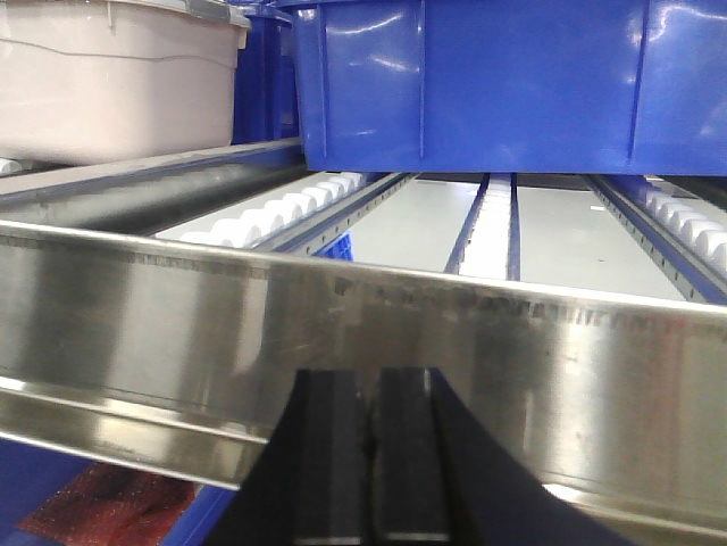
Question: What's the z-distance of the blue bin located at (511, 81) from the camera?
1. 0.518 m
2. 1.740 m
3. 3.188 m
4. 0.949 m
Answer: 1

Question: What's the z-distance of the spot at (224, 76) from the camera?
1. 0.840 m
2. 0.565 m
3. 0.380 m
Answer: 2

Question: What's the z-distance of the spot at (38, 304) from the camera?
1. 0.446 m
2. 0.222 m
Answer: 2

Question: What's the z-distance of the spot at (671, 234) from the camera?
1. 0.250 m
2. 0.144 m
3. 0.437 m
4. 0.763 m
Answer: 3

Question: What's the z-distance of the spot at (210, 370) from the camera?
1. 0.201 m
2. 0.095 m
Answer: 1

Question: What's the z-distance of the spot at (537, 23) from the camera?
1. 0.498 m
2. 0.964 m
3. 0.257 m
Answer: 1

